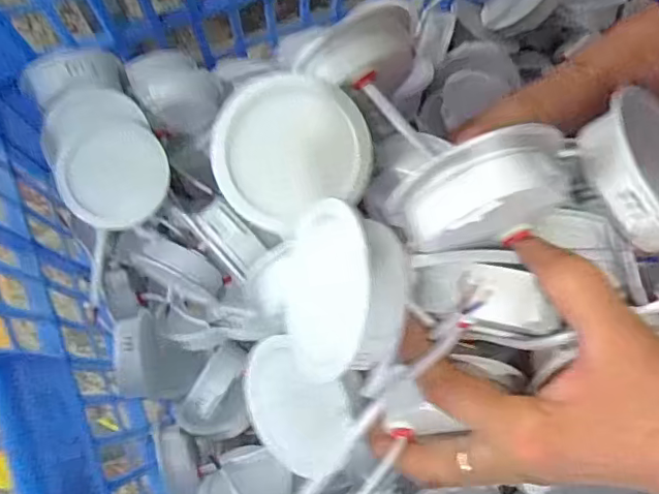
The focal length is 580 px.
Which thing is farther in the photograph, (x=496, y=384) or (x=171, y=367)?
(x=171, y=367)

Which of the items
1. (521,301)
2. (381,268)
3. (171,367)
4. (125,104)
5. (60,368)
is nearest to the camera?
(381,268)

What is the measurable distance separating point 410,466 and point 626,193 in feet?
0.486

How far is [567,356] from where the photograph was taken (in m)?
0.247

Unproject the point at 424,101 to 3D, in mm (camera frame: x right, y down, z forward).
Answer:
(76, -117, 469)

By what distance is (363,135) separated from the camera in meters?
0.272

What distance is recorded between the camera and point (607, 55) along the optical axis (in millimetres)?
276

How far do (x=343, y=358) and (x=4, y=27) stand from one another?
313mm

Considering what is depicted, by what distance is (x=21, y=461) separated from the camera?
11.20 inches

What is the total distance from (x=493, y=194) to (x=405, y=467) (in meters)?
0.135

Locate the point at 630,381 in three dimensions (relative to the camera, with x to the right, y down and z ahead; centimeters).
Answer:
(11.0, 4.9, 21.5)

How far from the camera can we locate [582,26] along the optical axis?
512 mm

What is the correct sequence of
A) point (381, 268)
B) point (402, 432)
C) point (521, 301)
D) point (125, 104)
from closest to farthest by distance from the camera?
point (381, 268) → point (521, 301) → point (402, 432) → point (125, 104)

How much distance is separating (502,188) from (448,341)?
0.072 meters

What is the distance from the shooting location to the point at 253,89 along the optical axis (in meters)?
0.263

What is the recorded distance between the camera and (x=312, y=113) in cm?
26.7

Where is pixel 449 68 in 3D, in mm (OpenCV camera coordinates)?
(97, -144, 470)

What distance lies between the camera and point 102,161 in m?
0.383

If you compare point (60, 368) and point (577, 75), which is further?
point (60, 368)

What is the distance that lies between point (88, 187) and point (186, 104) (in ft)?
0.322

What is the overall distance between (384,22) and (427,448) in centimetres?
20.1

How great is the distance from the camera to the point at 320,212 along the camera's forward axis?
0.239 meters

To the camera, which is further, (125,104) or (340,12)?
(340,12)
